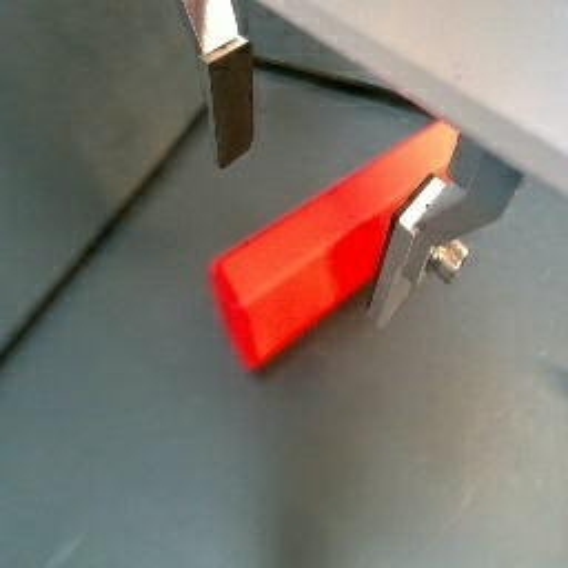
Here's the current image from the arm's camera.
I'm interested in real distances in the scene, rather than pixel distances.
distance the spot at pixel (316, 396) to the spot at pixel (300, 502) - 1.3 inches.
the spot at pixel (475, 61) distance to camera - 2.4 inches.
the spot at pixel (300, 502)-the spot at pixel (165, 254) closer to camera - The spot at pixel (300, 502).
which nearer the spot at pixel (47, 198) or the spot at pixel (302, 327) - The spot at pixel (302, 327).
